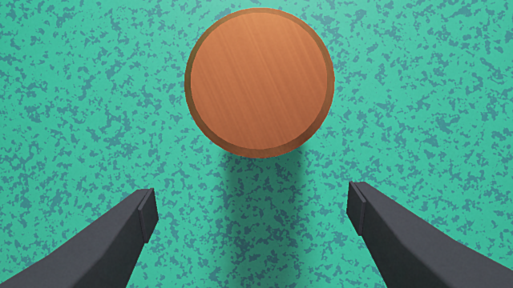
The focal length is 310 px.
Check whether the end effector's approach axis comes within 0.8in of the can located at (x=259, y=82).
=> no
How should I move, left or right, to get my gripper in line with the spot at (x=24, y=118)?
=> left
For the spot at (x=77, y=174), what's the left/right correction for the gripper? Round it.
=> left by 15cm
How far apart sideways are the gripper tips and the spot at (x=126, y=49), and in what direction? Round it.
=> left by 10cm
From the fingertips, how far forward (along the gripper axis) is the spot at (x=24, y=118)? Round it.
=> 14cm
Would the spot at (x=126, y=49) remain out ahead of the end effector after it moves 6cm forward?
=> yes
